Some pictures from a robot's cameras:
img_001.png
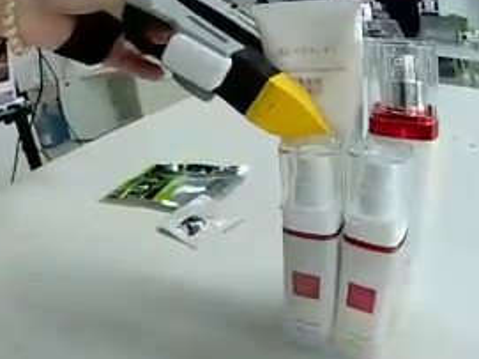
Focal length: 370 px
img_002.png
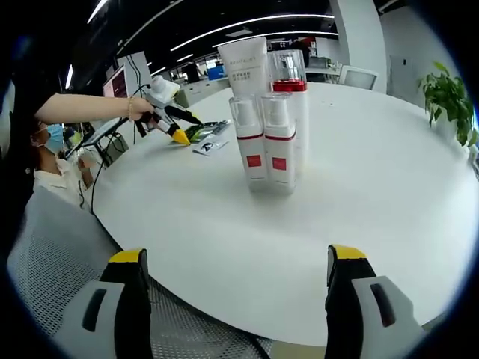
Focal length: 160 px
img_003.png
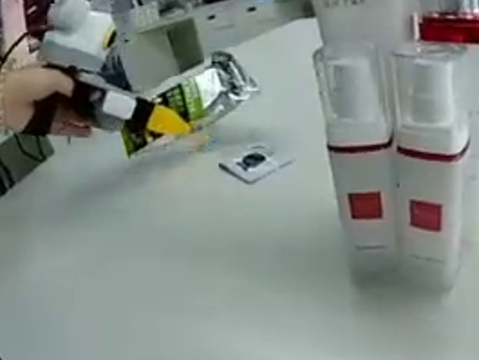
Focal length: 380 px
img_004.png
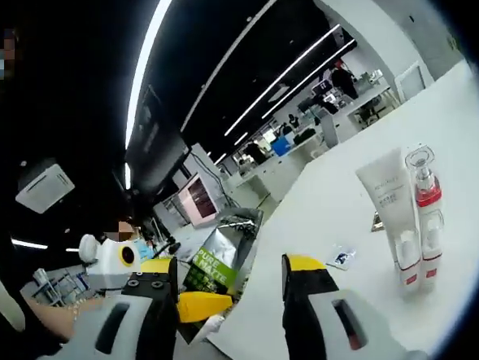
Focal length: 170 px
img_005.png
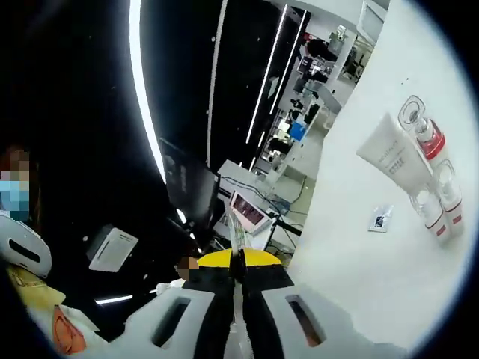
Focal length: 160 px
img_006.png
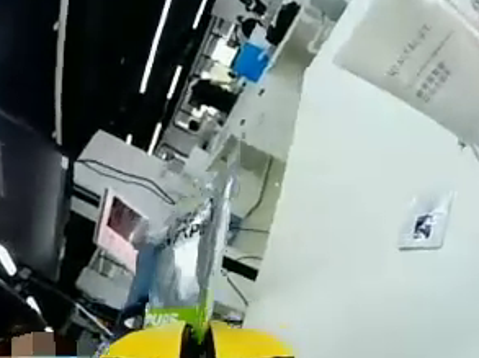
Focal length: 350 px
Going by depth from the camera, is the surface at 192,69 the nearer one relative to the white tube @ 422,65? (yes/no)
no
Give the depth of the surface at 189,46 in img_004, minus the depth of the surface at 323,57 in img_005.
-0.51m
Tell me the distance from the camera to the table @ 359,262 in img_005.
0.22m
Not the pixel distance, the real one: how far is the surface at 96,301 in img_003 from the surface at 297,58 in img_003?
0.56m
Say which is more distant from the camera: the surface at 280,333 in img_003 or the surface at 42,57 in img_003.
the surface at 42,57 in img_003
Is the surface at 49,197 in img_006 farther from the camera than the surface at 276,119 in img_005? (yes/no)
no
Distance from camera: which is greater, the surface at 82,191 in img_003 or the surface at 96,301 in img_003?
the surface at 82,191 in img_003
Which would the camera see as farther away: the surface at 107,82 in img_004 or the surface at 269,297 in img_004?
the surface at 107,82 in img_004
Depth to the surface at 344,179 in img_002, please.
0.19m
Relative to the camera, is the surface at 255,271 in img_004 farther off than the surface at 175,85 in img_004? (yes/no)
no
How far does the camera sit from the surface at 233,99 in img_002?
0.15m
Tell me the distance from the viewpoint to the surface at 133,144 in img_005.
2.01m
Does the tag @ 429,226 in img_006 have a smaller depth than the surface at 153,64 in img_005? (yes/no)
yes
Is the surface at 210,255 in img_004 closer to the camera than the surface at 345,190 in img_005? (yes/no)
yes
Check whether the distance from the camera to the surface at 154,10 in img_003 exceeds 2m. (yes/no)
yes
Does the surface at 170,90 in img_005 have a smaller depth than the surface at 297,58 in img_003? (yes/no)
no
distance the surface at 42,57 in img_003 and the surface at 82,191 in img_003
0.17m
